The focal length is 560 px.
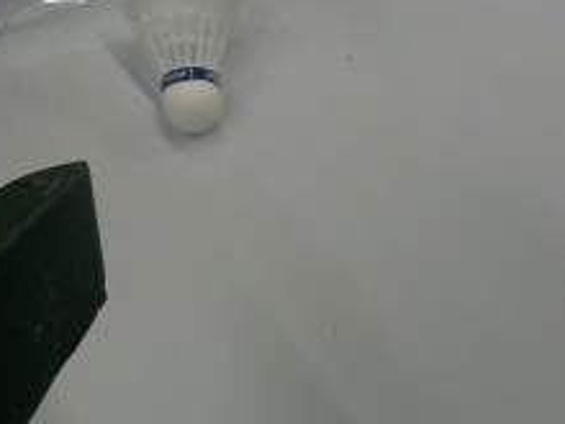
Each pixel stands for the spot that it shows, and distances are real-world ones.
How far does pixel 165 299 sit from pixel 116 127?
9.1cm

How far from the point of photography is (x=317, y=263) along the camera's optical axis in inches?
8.37

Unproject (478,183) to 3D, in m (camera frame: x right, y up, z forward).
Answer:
(0.084, 0.012, 0.234)

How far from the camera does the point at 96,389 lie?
18.6cm

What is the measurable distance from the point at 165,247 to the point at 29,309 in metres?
0.14

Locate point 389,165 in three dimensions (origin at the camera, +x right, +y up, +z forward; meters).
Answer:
(0.046, 0.020, 0.241)

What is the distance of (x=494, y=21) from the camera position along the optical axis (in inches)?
11.80

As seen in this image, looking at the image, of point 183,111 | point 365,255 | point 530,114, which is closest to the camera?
point 365,255

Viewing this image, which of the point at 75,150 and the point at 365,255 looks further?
the point at 75,150

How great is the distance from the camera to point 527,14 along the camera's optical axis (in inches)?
11.96

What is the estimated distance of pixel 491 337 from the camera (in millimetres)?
194

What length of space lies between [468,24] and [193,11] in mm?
152

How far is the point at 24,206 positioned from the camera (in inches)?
3.14

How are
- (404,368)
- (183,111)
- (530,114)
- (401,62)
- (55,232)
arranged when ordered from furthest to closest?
(401,62), (530,114), (183,111), (404,368), (55,232)

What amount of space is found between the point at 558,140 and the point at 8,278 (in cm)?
24.3

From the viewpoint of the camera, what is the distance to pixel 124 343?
195 mm

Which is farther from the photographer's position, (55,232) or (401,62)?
(401,62)

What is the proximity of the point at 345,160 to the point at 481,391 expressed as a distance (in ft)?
0.35

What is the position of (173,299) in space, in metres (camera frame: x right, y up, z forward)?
(-0.039, -0.031, 0.204)

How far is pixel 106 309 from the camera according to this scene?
20.2 centimetres

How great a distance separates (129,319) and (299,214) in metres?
0.08

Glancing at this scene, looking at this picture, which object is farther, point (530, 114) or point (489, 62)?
point (489, 62)

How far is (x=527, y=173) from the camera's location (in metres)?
0.24
